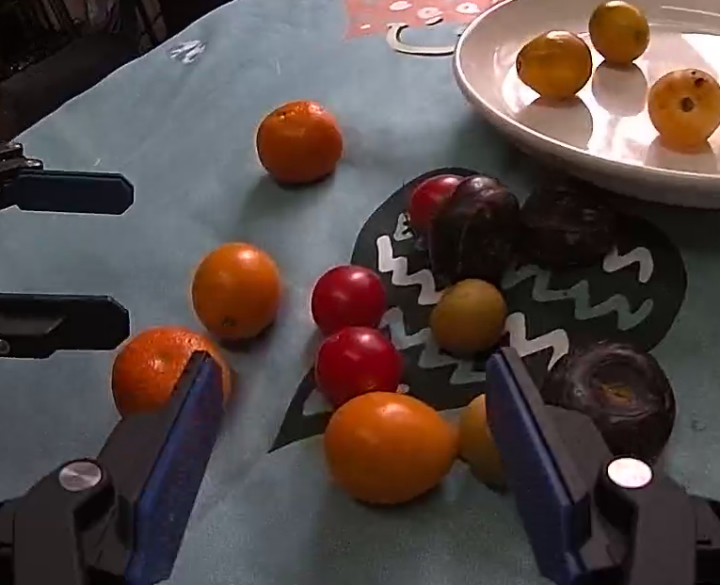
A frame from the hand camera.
Prompt: What's the depth of point (423, 391) in this frame?
a) 11 cm
b) 20 cm
c) 38 cm
d) 70 cm
Response: b

Prompt: Distance of point (420, 116) from the lens?
a) 22 cm
b) 15 cm
c) 32 cm
Response: c

Prompt: i need the depth for point (629, 461)
a) 5 cm
b) 8 cm
c) 3 cm
Response: b

